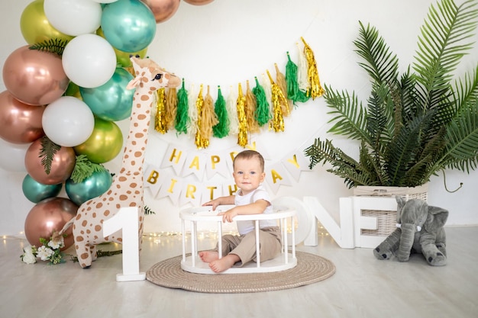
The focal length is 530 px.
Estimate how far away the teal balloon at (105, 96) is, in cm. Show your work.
Endpoints: (79, 91), (135, 91)
True span ≈ 28.9 cm
Span in pixels = 135 − 79 = 56 px
Distance from the camera = focal length × true span / span in pixels = 530 × 28.9 / 56 = 273.5 cm
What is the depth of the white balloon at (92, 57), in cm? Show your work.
Endpoints: (61, 61), (116, 61)
True span ≈ 26.7 cm
Span in pixels = 116 − 61 = 55 px
Distance from the camera = focal length × true span / span in pixels = 530 × 26.7 / 55 = 257.3 cm
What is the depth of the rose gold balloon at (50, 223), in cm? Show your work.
Endpoints: (24, 226), (71, 226)
True span ≈ 25.5 cm
Span in pixels = 71 − 24 = 47 px
Distance from the camera = focal length × true span / span in pixels = 530 × 25.5 / 47 = 287.6 cm
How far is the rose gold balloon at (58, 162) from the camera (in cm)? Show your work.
Endpoints: (24, 161), (75, 161)
True span ≈ 26.5 cm
Span in pixels = 75 − 24 = 51 px
Distance from the camera = focal length × true span / span in pixels = 530 × 26.5 / 51 = 275.4 cm
